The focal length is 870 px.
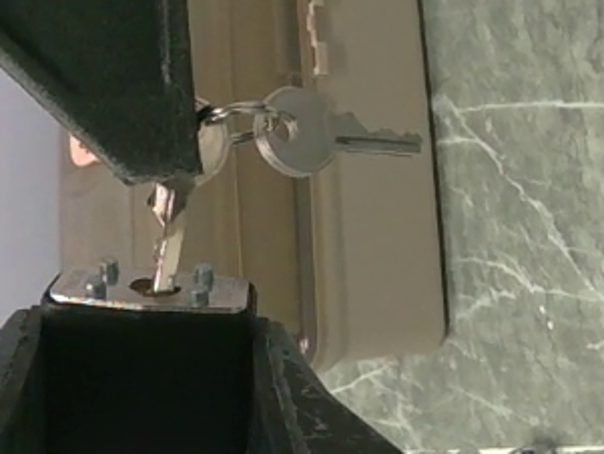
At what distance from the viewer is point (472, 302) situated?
0.569 m

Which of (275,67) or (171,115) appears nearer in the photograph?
(171,115)

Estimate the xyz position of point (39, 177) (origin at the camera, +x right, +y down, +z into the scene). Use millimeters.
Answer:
(-228, -43, 728)

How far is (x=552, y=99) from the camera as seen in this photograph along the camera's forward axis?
522mm

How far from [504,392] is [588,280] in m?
0.093

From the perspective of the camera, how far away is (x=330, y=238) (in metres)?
0.530

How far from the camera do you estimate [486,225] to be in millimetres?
563

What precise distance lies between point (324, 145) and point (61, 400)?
6.5 cm

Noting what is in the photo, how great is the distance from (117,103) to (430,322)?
467mm

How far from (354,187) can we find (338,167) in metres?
0.017

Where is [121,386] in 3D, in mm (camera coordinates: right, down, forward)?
(-28, 24, 131)

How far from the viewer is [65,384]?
0.341 feet

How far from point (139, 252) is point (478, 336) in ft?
0.722

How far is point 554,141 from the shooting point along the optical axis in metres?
0.519

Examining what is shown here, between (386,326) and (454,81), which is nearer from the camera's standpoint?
(386,326)

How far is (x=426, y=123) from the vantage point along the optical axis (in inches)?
23.90

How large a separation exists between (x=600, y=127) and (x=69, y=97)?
0.416m

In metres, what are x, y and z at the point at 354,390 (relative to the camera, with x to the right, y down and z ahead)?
(0.038, 0.126, 0.675)

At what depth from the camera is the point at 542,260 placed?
20.54 inches

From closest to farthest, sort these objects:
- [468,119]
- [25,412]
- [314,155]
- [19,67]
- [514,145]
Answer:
[25,412] → [19,67] → [314,155] → [514,145] → [468,119]

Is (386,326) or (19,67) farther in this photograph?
(386,326)

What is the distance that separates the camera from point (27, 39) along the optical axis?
0.408 feet

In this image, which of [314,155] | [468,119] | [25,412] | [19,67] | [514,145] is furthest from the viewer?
[468,119]
